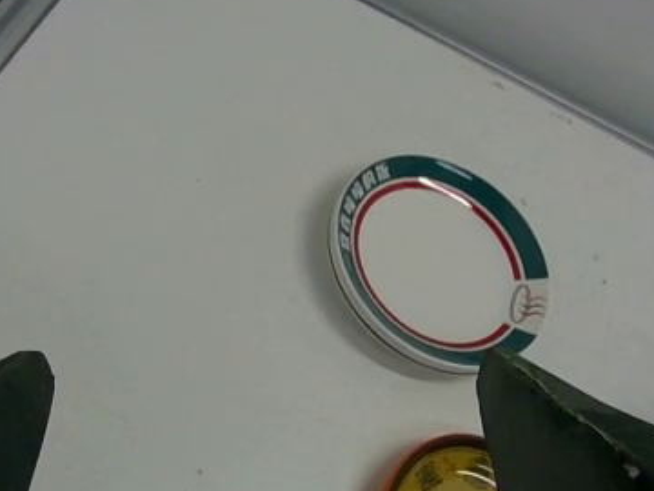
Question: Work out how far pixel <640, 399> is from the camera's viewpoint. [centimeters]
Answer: around 61.9 cm

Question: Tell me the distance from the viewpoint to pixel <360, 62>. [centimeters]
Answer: around 69.7 cm

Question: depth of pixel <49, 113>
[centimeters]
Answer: around 54.0 cm

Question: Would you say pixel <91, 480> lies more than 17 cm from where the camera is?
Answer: yes

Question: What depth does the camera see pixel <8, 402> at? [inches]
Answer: around 4.8 in

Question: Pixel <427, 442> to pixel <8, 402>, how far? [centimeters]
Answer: around 40.7 cm

